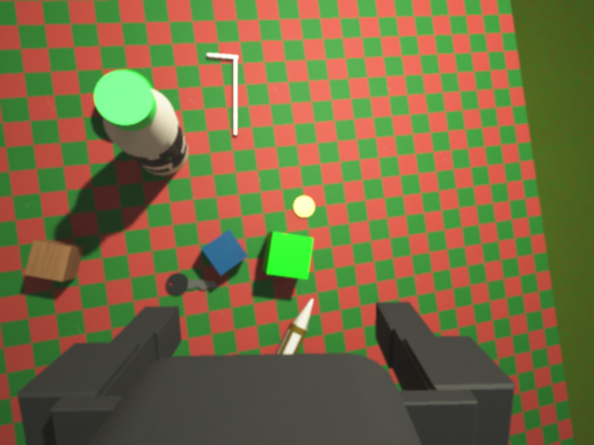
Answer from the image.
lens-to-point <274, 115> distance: 35 centimeters
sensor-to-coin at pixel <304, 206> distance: 35 centimeters
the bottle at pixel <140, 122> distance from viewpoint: 20 centimeters
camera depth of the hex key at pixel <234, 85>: 33 centimeters
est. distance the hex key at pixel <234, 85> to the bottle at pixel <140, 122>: 15 centimeters
